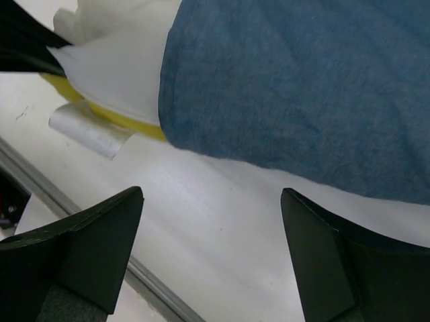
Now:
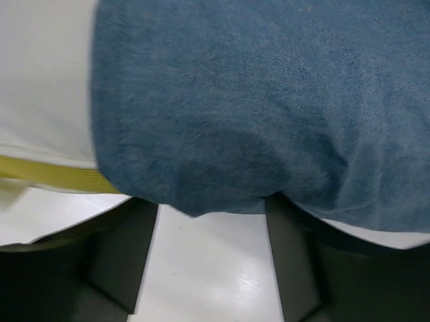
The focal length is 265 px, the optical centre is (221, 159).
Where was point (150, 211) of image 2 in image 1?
on the gripper
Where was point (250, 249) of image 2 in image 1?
hidden
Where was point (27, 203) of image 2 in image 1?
[119, 153]
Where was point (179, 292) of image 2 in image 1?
[224, 245]
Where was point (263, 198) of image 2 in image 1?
moved
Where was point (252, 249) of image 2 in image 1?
hidden
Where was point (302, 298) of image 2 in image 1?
on the gripper
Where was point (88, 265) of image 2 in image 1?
on the gripper
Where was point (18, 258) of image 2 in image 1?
on the gripper
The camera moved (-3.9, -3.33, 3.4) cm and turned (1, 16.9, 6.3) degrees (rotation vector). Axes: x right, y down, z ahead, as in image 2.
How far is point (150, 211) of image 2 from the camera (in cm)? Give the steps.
Same point in image 1: it moves with the camera, so can't triangulate
Depth ≈ 13.4 cm
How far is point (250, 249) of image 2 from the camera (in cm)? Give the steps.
Same point in image 1: hidden, so can't triangulate
Depth ≈ 32.8 cm
